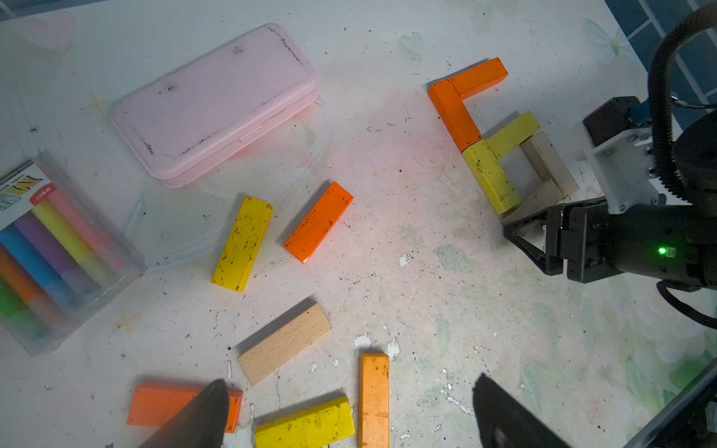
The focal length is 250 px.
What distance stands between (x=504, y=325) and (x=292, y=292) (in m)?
0.251

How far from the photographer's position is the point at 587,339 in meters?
0.318

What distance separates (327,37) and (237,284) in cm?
30.4

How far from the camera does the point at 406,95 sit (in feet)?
1.079

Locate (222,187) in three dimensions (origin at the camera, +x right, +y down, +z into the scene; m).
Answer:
(-0.138, -0.052, 0.270)

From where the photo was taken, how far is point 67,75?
0.261 metres

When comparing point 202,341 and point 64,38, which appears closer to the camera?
point 202,341

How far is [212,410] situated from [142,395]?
20.8 cm

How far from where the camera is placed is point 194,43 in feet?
0.954

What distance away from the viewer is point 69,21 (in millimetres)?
271

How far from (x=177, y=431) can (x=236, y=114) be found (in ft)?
0.854

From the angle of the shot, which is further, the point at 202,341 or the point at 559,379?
the point at 559,379

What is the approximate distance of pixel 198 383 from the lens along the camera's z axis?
0.237m

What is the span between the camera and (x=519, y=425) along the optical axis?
0.223ft

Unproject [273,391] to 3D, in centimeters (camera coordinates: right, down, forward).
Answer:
(-7.6, 13.9, 24.7)

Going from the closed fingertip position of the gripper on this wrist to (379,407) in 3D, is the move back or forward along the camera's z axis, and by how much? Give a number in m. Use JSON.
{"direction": "forward", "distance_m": 0.154}

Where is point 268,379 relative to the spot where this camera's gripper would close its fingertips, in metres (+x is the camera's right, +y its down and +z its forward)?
(-0.081, 0.079, 0.152)

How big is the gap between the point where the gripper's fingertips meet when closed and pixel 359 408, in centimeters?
19.1

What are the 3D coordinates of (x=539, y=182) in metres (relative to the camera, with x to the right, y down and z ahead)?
(0.258, -0.073, 0.344)

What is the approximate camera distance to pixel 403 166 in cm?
31.1

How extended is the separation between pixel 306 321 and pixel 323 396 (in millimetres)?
74

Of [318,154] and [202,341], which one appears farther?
[318,154]

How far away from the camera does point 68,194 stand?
0.777 feet

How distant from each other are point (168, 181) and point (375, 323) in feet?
0.814

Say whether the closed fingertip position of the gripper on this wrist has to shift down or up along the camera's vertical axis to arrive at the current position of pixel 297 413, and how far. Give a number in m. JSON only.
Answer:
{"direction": "down", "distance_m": 0.108}
